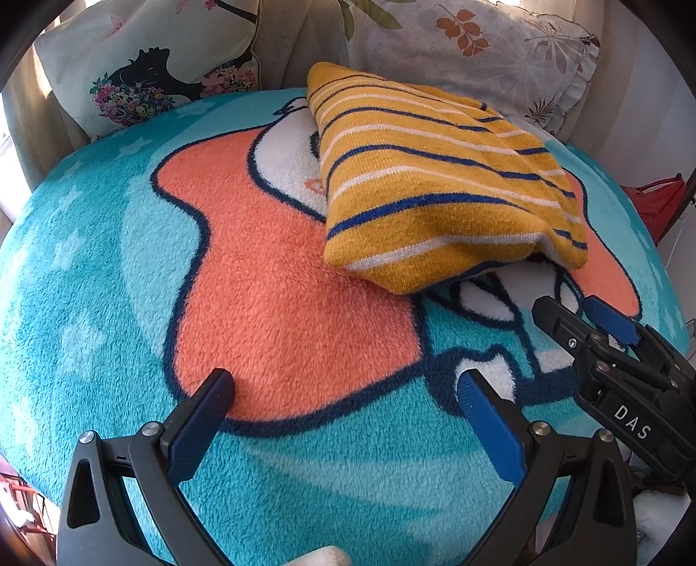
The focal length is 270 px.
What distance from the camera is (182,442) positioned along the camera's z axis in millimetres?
61

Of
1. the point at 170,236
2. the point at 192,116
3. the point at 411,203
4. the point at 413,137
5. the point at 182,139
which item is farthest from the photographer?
the point at 192,116

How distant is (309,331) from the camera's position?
12.7 centimetres

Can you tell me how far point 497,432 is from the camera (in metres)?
0.07

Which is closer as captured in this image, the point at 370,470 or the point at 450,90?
the point at 370,470

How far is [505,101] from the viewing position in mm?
310

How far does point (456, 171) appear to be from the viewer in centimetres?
13.1

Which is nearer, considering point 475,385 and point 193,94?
point 475,385

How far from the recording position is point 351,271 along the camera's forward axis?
125 mm

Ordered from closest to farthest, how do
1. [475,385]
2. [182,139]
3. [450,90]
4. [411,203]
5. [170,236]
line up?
[475,385]
[411,203]
[170,236]
[182,139]
[450,90]

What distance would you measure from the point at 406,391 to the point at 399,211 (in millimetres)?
83

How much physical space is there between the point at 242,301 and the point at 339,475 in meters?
0.10

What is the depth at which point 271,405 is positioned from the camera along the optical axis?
0.11 meters

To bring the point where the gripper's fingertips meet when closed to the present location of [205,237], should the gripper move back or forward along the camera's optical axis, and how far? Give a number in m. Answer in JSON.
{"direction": "forward", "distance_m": 0.025}

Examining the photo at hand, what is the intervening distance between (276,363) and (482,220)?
0.12 meters

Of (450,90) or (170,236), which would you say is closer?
(170,236)

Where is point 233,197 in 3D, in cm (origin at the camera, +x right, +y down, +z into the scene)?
(-8.2, -6.9, 17.4)

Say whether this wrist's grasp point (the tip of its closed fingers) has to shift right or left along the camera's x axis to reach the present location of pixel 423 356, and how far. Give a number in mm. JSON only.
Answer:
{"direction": "right", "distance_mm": 40}

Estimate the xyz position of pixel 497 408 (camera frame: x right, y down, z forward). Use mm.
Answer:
(52, 39, 74)

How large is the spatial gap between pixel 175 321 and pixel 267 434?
79 millimetres

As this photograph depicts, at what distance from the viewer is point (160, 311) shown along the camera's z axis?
128 millimetres

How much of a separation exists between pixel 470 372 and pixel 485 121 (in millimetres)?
212

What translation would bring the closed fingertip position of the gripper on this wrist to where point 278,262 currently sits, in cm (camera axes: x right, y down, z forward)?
(-3.7, -5.1, 1.5)

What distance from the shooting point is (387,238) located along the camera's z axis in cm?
11.7

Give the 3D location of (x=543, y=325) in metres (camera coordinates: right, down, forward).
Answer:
(0.114, 0.019, 0.123)

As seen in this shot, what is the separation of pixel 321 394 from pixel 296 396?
11 millimetres

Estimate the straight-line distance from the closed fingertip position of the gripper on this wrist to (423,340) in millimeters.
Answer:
42
